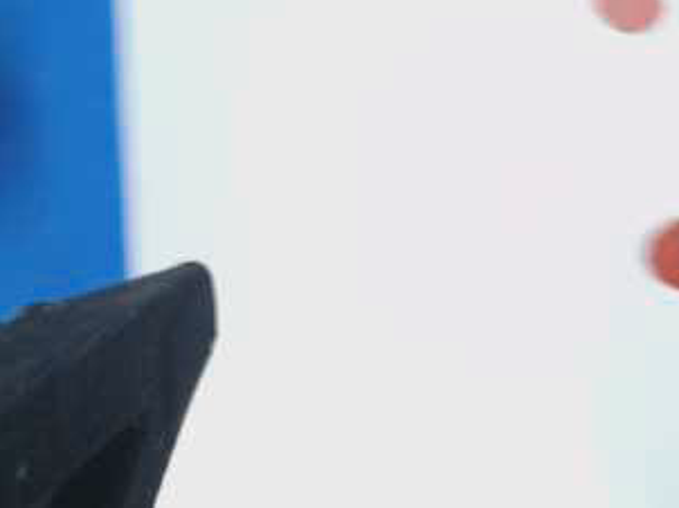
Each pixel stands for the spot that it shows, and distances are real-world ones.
[request] How far is the point at x=306, y=302 located from the point at x=592, y=1? No need to be exact.
[reply] ~10 cm
[request] Depth to the point at x=333, y=102, please. No need to be exact.
[reply] Roughly 32 cm.
[request] Depth reading at the point at x=498, y=439? No need to be exact.
[reply] I'd say 28 cm.
[request] What distance is the point at x=569, y=288 from the camera at? No need to be exact.
[reply] Roughly 30 cm.
